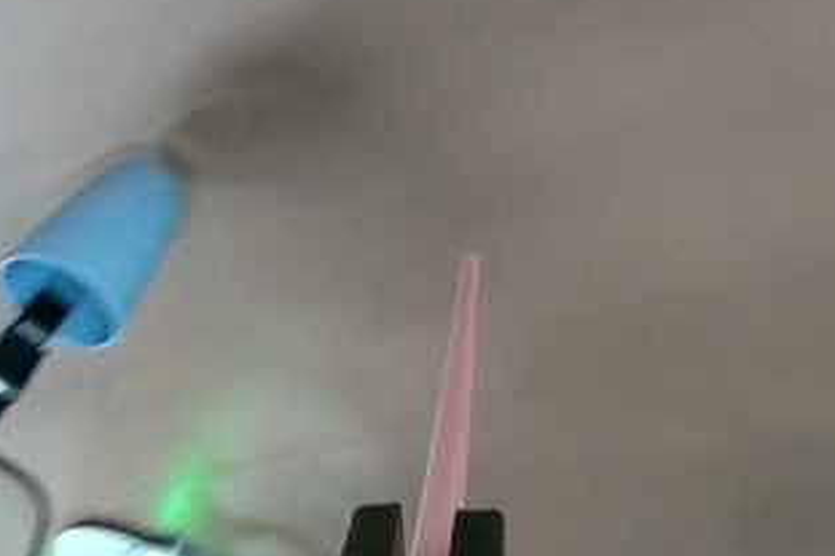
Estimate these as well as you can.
A gripper closing on the blue cup needs an opening of about 7 cm.
The estimate for the length of the blue cup is 10 cm.
